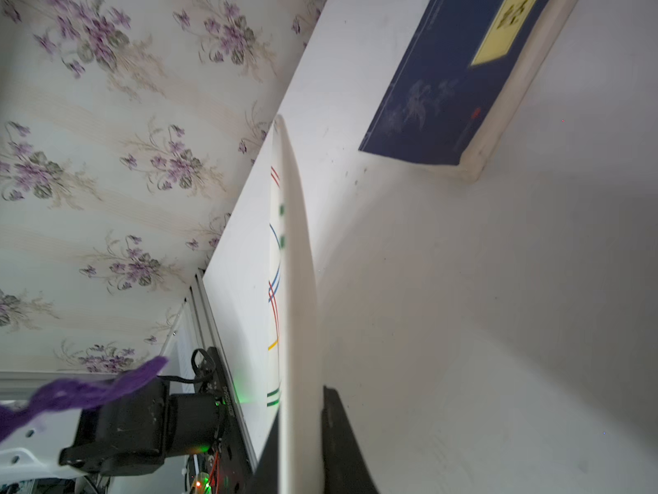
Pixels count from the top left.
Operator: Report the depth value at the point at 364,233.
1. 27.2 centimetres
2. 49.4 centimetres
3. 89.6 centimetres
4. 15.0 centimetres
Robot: 1
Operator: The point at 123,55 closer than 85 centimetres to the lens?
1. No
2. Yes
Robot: 2
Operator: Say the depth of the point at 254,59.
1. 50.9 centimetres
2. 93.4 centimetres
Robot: 1
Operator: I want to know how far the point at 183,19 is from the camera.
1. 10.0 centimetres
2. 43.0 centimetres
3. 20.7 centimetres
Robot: 2
